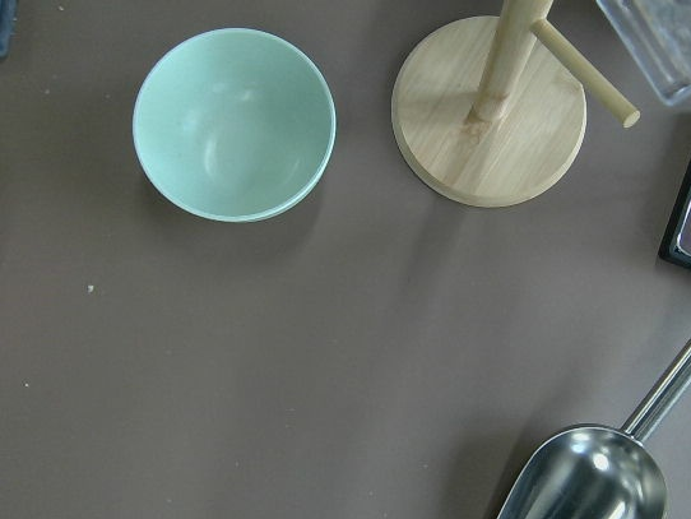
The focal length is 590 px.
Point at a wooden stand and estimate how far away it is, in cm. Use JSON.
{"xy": [491, 115], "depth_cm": 43.7}
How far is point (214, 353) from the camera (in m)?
0.43
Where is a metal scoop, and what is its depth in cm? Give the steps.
Position in the image: (581, 510)
Opposite edges: (570, 426), (663, 514)
Span in the image = sqrt((663 - 570)^2 + (514 - 426)^2) = 128 px
True span: about 8.4 cm
Depth = focal length * true span / span in the image = 590 * 8.4 / 128 = 38.7 cm
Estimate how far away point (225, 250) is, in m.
0.44
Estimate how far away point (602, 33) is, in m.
0.47
